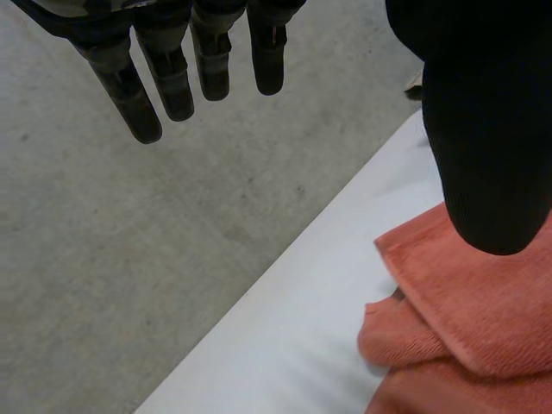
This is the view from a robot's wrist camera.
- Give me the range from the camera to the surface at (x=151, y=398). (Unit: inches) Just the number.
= 24.2
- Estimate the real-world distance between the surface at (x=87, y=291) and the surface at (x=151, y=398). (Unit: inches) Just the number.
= 9.0
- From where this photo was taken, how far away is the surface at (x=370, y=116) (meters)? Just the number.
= 0.898
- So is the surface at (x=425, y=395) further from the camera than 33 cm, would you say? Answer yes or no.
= no
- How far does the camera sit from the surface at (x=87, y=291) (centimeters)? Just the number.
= 60.4
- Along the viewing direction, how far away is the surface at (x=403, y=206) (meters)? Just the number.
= 0.526
